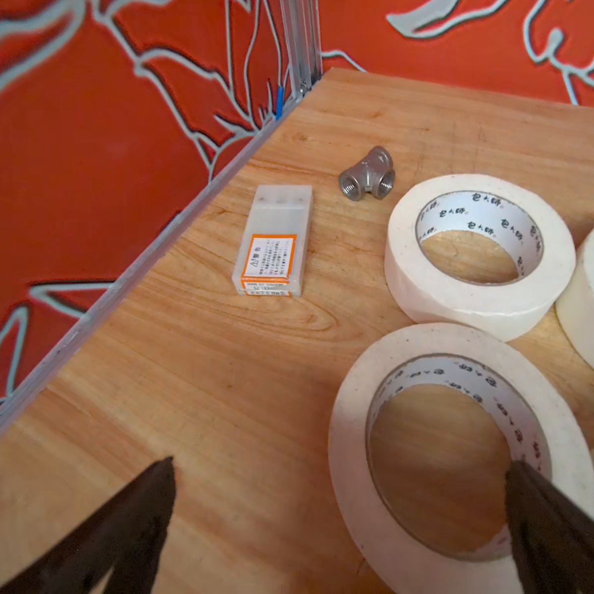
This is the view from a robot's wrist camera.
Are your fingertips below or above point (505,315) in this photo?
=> In the photo, the fingertips are below point (505,315).
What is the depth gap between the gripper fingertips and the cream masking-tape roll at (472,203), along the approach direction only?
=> 18.5 cm or so.
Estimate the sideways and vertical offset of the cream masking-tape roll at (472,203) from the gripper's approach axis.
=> Shift 10.4 cm to the right and 2.9 cm up.
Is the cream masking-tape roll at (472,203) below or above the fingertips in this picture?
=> In the picture, the cream masking-tape roll at (472,203) is above the fingertips.
